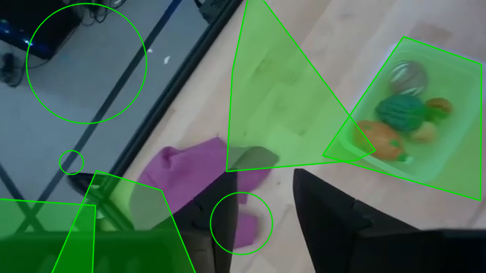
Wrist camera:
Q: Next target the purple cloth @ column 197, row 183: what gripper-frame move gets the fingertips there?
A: Left: 8.9 centimeters, then down: 15.2 centimeters, then forward: 25.9 centimeters
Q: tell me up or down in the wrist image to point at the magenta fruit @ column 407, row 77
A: Up
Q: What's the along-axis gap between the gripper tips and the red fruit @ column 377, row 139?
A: 20.5 centimeters
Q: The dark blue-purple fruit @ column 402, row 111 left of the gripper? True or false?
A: False
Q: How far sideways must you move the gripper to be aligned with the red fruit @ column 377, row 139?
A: Right: 16.3 centimeters
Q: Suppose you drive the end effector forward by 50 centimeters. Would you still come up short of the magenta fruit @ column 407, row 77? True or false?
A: False
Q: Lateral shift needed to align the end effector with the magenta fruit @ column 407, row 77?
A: Right: 20.6 centimeters
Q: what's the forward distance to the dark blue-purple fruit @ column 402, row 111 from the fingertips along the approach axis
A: 21.4 centimeters
